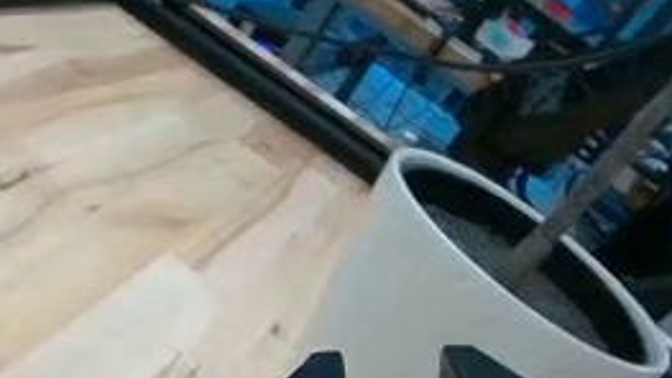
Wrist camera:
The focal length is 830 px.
**Question:** Estimate, in the real 3D scene, the distance from the spot at pixel x=149, y=151 to the spot at pixel x=159, y=325. Report lengths in cm. Use a full sentence.
**Answer:** Measured in 3D, the distance from the spot at pixel x=149, y=151 to the spot at pixel x=159, y=325 is 18.2 cm.

**Question:** The spot at pixel x=346, y=215: less than 100 cm from camera? Reply YES or NO.
**Answer:** YES

**Question:** In terms of distance to the camera, which is greater: the spot at pixel x=149, y=151 or the spot at pixel x=159, y=325? Use a full sentence.
**Answer:** Of the pair the spot at pixel x=149, y=151 and the spot at pixel x=159, y=325, the one farther out is the spot at pixel x=149, y=151.

**Question:** Work out how far the spot at pixel x=11, y=297 is from the camera's viewpoint. Report lengths in cm. Use a full sentence.
**Answer:** The spot at pixel x=11, y=297 appears at a camera distance of 34.6 cm.

**Question:** So how much further back is the spot at pixel x=31, y=169 than the spot at pixel x=568, y=287, then? Report lengths in cm. Use a full sentence.
**Answer:** Relative to the camera, the spot at pixel x=31, y=169 is deeper than the spot at pixel x=568, y=287 by 7.1 cm.

**Question:** Estimate the camera's range to the spot at pixel x=471, y=177. Report lengths in cm. Use a full sentence.
**Answer:** From the look of it, the spot at pixel x=471, y=177 is 37.7 cm from the camera.

**Question:** How much is the distance from the spot at pixel x=31, y=169 to the spot at pixel x=471, y=177? Report lengths in cm. Use a full sentence.
**Answer:** The actual distance between the spot at pixel x=31, y=169 and the spot at pixel x=471, y=177 is close to 23.3 cm.

